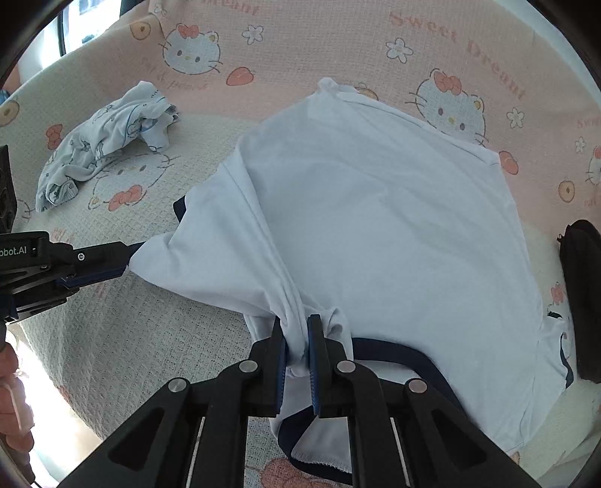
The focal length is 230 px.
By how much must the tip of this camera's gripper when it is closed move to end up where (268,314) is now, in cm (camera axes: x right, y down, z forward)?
(-1.8, -0.5, 0.0)

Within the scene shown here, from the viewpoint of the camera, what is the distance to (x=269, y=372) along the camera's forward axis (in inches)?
3.17

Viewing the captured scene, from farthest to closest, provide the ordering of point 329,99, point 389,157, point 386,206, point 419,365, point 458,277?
point 329,99 → point 389,157 → point 386,206 → point 458,277 → point 419,365

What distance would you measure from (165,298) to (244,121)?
27.0 cm

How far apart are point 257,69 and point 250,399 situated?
0.572 meters

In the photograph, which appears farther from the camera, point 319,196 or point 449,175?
point 449,175

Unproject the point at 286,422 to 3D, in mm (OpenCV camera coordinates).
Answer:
(-7, 96, 111)

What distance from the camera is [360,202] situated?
200mm

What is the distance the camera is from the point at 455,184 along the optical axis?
0.239 metres

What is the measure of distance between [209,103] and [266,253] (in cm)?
37.2

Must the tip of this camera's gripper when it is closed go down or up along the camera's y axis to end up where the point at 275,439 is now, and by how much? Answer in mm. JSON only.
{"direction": "down", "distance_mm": 72}

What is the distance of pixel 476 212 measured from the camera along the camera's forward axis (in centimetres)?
21.8

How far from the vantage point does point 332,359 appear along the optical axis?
0.295 ft

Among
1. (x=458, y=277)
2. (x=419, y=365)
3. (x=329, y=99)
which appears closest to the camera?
(x=419, y=365)

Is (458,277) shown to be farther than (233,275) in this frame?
Yes

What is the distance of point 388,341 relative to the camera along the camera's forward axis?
5.53 inches

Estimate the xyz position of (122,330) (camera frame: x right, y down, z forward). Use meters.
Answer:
(-0.132, 0.054, 0.130)

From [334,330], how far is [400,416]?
73 mm

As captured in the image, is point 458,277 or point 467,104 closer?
point 458,277

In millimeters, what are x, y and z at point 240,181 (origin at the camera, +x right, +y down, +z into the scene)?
(-46, -62, 175)

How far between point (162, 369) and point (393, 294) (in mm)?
171

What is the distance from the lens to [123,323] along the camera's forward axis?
13.3 cm

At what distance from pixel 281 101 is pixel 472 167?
34.0cm

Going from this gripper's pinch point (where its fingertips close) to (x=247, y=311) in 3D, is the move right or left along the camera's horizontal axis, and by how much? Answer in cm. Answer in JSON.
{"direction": "left", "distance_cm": 3.1}

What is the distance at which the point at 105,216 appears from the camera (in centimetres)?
18.4

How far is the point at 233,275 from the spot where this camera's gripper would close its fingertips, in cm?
4.8

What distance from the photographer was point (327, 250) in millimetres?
175
